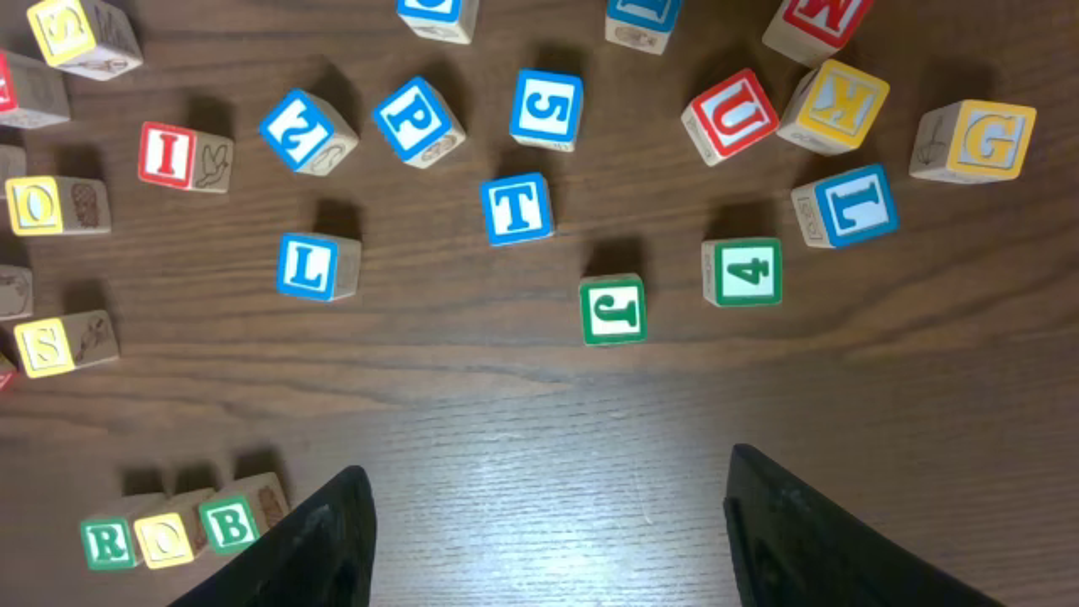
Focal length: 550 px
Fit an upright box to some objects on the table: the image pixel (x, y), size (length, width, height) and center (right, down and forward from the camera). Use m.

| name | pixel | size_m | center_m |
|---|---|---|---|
| yellow letter block | [966, 142] | [0.035, 0.034, 0.030] | [0.192, -0.070, 0.249] |
| blue letter block | [857, 206] | [0.036, 0.031, 0.031] | [0.140, -0.044, 0.257] |
| green letter block | [735, 272] | [0.032, 0.030, 0.030] | [0.096, -0.016, 0.265] |
| blue letter block | [417, 123] | [0.032, 0.032, 0.031] | [-0.057, -0.088, 0.271] |
| blue letter block | [305, 132] | [0.035, 0.035, 0.031] | [-0.113, -0.086, 0.277] |
| blue letter block | [311, 267] | [0.034, 0.033, 0.030] | [-0.112, -0.020, 0.286] |
| red letter block | [182, 159] | [0.031, 0.030, 0.031] | [-0.185, -0.076, 0.286] |
| yellow letter block | [37, 206] | [0.034, 0.029, 0.030] | [-0.262, -0.053, 0.297] |
| yellow letter block | [48, 348] | [0.032, 0.030, 0.030] | [-0.267, 0.023, 0.307] |

